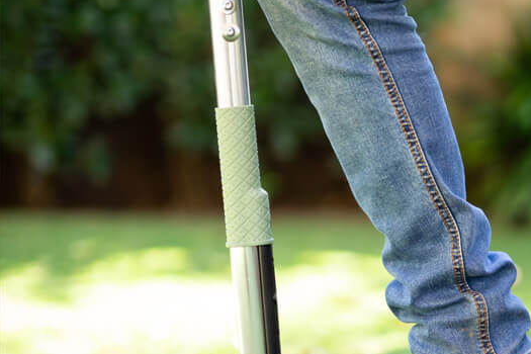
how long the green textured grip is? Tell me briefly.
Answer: The physical length of the green textured grip comes to roughly 13 centimetres.
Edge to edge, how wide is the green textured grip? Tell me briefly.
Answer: The green textured grip has a width of 4 centimetres.
